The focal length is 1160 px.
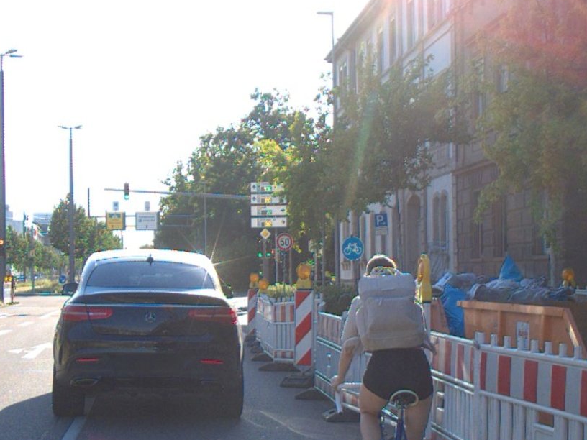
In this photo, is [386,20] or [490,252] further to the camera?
[386,20]

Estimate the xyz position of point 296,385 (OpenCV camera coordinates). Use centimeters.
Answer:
(4, 218, 1606)

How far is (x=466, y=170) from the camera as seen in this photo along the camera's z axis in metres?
35.6

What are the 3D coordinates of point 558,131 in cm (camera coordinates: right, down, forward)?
(382, -120, 1715)

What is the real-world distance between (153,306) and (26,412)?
232 centimetres

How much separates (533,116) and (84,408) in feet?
27.9

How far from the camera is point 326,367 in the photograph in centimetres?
1394

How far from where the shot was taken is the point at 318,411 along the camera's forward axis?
512 inches

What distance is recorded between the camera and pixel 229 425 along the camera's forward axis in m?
11.6

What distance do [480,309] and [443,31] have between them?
96.0 feet

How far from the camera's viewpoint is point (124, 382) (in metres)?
10.8

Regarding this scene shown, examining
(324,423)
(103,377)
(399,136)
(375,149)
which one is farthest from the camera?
(375,149)

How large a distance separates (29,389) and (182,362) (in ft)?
14.1

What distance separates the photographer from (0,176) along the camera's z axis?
5860cm

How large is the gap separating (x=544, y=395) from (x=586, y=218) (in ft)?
69.8

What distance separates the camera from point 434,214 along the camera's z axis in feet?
135

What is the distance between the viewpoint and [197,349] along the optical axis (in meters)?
11.2

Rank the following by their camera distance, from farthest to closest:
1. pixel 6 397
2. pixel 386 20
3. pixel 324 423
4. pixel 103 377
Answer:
pixel 386 20 > pixel 6 397 > pixel 324 423 > pixel 103 377

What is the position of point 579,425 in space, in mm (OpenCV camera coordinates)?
(1650, 1140, 6808)

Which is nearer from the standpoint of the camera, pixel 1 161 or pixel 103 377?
pixel 103 377

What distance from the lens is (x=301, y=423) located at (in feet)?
39.3

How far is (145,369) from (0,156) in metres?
49.9

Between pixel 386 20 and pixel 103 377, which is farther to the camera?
pixel 386 20
